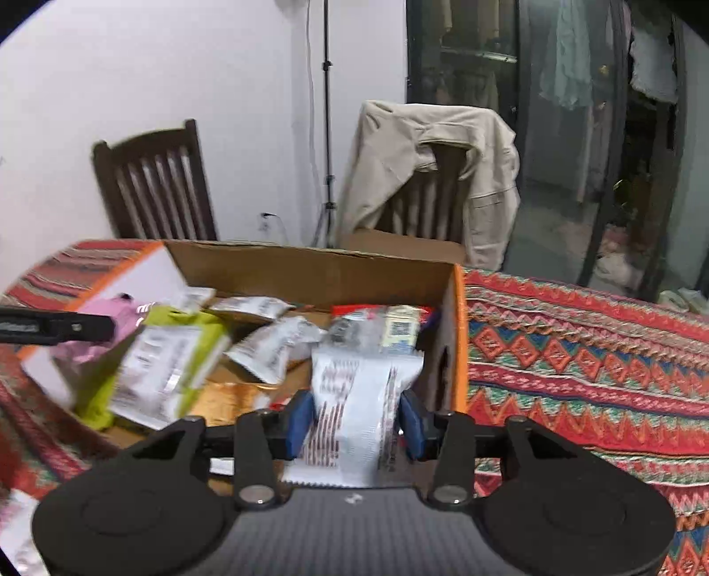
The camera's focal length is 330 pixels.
Guess how far the spot at (275, 64) is from the lens. Measure in centimetres. Reply in plain English.
Answer:
Maybe 121.2 centimetres.
Estimate the distance from the camera to the spot at (496, 56). Measure in centimetres. Reply in plain English.
Answer:
Looks like 123.1 centimetres.
What is the Euclidean distance between the spot at (306, 211) and the spot at (122, 539) in centimetres? Reply in plain English.
Answer:
About 191.9 centimetres apart.
Camera-to-spot at (306, 211) range in centimetres? Reply in plain English.
Answer:
Somewhere near 181.8 centimetres.
please estimate depth for the spot at (122, 539)
Measure in centimetres. Reply in plain English.
Answer:
Depth: 3.4 centimetres.
Is the spot at (457, 539) or is the spot at (368, 145) the farther one from the camera? Reply in plain English.
Answer:
The spot at (368, 145) is the more distant one.
Please tell me the depth of the spot at (336, 226) as seen from the camera. Measure in centimetres. Reply in plain English.
Answer:
115.0 centimetres, roughly.
